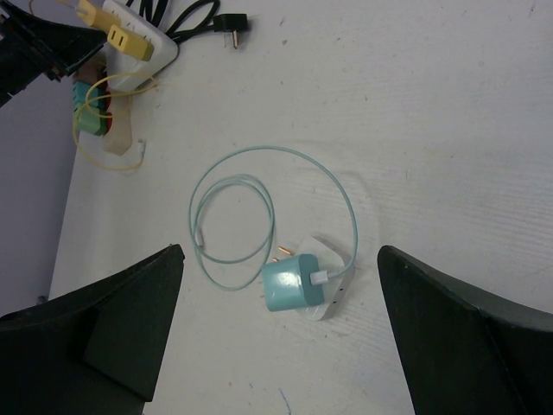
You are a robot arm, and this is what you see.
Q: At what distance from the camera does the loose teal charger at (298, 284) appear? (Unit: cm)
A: 26.7 cm
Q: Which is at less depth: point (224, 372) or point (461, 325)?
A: point (461, 325)
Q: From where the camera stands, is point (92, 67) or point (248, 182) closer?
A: point (248, 182)
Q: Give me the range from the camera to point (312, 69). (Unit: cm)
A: 34.0 cm
